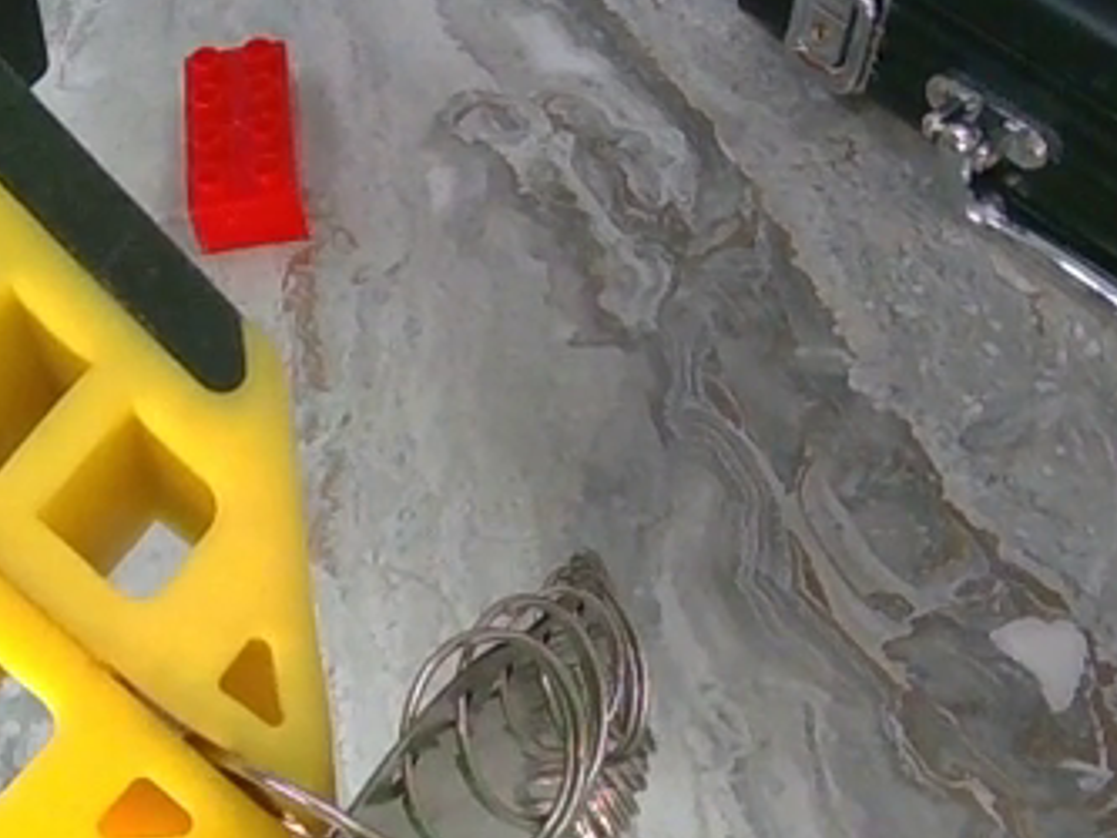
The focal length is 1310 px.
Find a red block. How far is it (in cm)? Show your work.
Position in the image: (239, 98)
Endpoints: (185, 151), (292, 138)
Size in pixels = sqrt((292 - 185)^2 + (151 - 138)^2) = 108 px
Physical size: about 3.0 cm
Depth = focal length * physical size / size in pixels = 1310 * 3.0 / 108 = 36.4 cm
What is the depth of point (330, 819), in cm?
9.6
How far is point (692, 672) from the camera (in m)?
0.297
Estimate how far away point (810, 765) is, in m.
0.282
